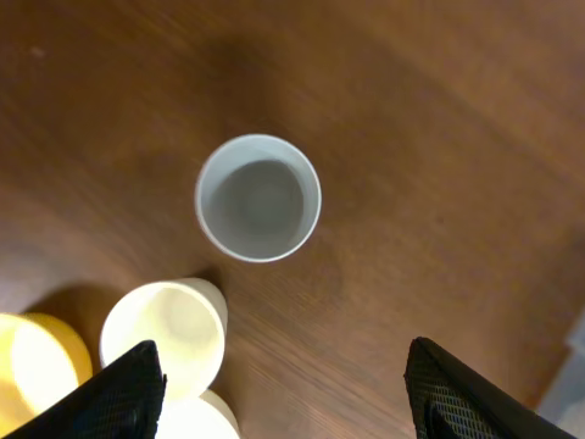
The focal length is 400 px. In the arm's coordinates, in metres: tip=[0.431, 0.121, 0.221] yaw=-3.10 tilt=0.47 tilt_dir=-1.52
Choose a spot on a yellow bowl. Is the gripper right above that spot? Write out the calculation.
Yellow bowl: pixel (4, 361)
Where the gripper would land: (288, 264)
Offset right in the picture ≈ -0.238 m
Offset up in the picture ≈ -0.084 m
Picture right, in the arm's axes = (cos(yaw), sin(yaw)) = (cos(-3.10), sin(-3.10)) = (-0.999, -0.042)
Picture up, in the arm's axes = (-sin(yaw), cos(yaw)) = (0.042, -0.999)
Move = offset right * picture right + offset up * picture up = -0.238 * (-0.999, -0.042) + (-0.084) * (0.042, -0.999) = (0.234, 0.094) m
Target = tip + move = (0.431, 0.121) + (0.234, 0.094) = (0.665, 0.215) m
Distance to move = sqrt(0.234^2 + 0.094^2) = 0.252 m
Lined up (within 0.02 m)? 0.252 >= 0.02, so no
